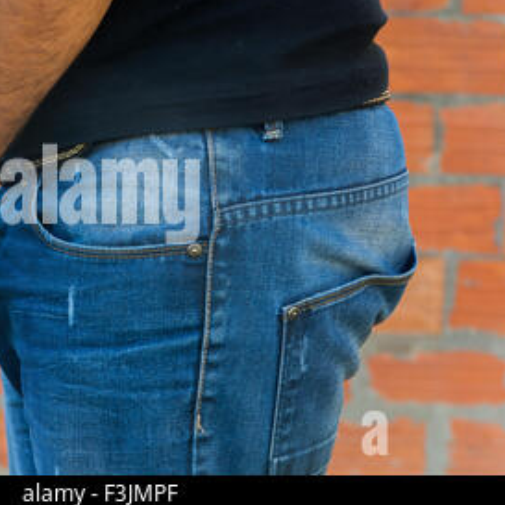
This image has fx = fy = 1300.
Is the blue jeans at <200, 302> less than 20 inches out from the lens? nope
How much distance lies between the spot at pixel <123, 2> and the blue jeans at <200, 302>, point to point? 8.9 inches
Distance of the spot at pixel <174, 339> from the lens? 36.6 inches
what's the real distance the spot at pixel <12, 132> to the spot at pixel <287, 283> 9.1 inches
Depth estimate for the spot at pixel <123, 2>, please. 37.3 inches
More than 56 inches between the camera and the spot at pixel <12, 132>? nope
